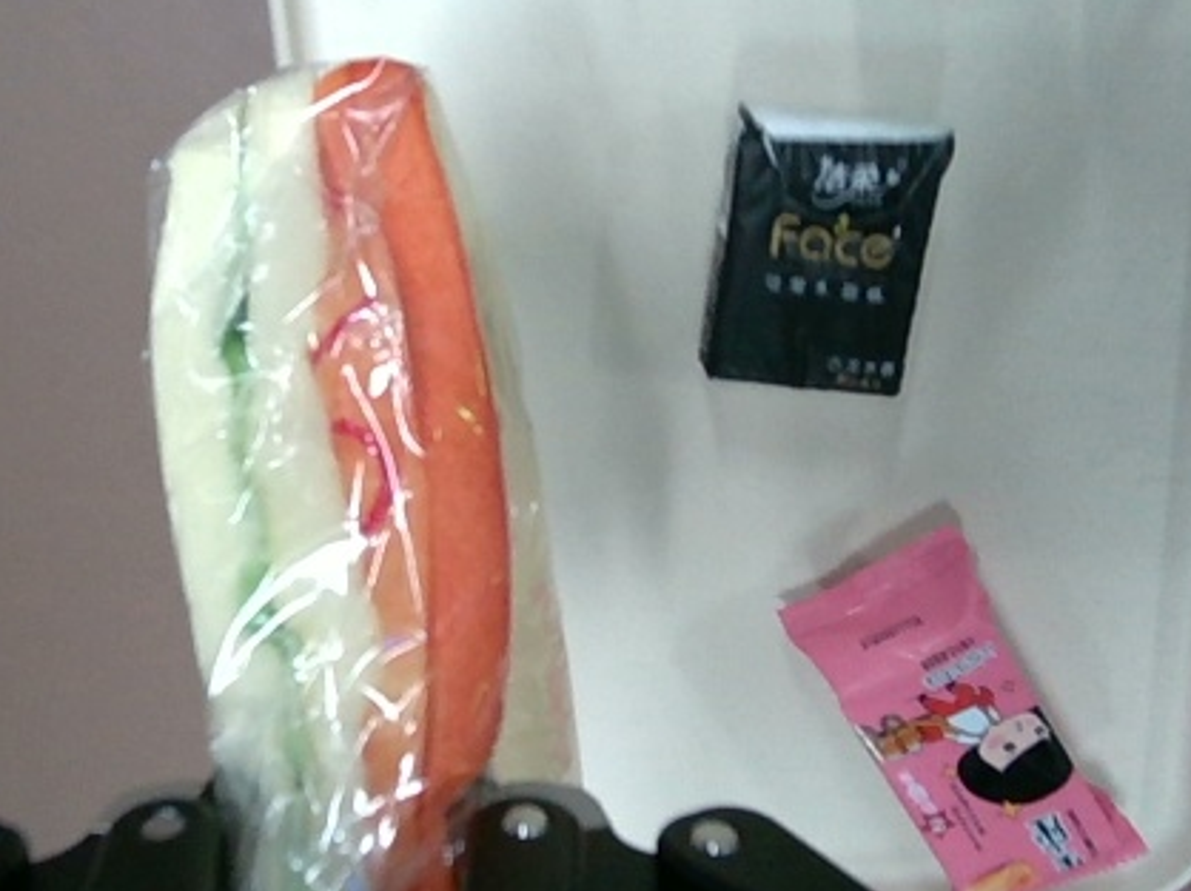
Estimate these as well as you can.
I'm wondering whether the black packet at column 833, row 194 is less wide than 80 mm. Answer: yes
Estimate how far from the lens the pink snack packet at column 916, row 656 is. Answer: 0.307 m
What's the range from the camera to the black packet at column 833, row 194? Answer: 0.282 m
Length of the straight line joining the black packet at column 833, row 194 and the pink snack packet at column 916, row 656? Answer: 0.133 m
